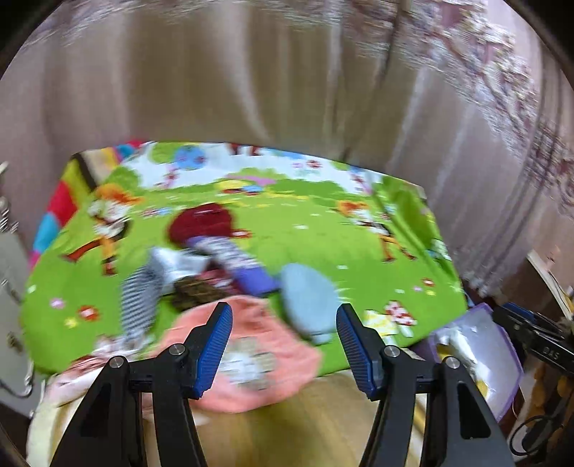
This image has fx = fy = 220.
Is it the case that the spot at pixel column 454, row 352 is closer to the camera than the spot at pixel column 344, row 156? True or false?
true
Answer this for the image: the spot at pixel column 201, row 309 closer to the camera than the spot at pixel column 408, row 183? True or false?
true
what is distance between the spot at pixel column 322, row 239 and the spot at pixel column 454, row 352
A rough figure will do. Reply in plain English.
Somewhere around 0.36 m.
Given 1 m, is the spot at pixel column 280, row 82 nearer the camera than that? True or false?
true
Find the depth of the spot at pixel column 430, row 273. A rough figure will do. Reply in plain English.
That's 0.43 m.
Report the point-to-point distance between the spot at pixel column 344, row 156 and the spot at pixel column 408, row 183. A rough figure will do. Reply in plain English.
Roughly 0.26 m in a straight line.
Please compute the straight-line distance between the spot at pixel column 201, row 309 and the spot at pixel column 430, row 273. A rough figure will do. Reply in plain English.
I get 0.47 m.
